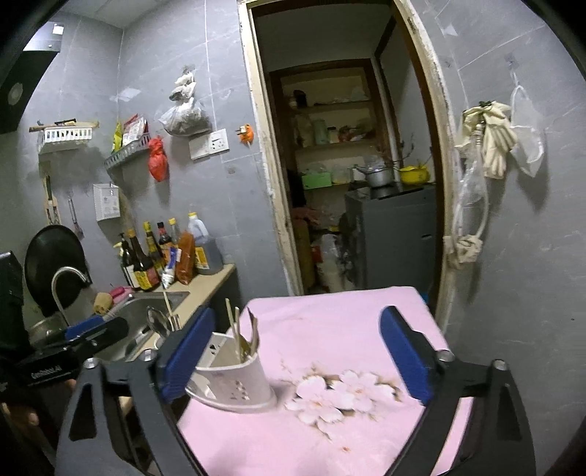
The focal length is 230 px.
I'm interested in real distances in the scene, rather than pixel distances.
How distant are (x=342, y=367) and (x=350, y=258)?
1.523m

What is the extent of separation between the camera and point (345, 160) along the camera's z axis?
1.989 metres

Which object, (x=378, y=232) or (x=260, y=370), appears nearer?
(x=260, y=370)

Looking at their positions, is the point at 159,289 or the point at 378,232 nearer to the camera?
the point at 159,289

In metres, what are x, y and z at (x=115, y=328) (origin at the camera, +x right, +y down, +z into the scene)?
(-0.142, 0.065, 0.127)

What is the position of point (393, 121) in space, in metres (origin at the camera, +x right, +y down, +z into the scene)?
(0.841, -1.069, 1.561)

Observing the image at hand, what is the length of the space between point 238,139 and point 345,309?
69.4 cm

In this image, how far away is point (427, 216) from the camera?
113.9 centimetres

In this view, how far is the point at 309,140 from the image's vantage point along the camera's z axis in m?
1.912

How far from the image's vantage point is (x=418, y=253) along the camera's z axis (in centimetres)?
121.3

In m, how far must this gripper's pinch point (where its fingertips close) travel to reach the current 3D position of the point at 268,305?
0.485

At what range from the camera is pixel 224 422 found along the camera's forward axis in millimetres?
276

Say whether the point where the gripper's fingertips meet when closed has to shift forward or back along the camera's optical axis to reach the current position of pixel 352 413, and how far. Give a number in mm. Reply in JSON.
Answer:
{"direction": "forward", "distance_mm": 136}

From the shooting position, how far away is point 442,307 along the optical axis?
923 millimetres

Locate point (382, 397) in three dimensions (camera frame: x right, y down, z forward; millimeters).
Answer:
(140, 240, 281)

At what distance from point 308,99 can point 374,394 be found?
2.238m

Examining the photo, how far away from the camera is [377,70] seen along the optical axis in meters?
1.462

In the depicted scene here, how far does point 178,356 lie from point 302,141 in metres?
2.107

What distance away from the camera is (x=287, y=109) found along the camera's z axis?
1.792m

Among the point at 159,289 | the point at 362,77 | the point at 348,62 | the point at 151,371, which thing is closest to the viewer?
the point at 151,371

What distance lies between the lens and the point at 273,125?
0.787m

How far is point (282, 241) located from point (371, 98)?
5.498 ft

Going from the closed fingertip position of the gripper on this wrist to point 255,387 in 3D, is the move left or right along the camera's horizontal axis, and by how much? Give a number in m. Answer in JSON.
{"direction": "left", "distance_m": 0.059}

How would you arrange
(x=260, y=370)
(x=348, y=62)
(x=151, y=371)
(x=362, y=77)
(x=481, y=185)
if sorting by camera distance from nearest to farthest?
(x=151, y=371) → (x=260, y=370) → (x=481, y=185) → (x=348, y=62) → (x=362, y=77)

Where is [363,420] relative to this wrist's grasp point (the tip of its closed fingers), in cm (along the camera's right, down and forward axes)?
(10.0, 21.7, 11.6)

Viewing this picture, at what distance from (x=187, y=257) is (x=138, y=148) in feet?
1.719

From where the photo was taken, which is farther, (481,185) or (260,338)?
(481,185)
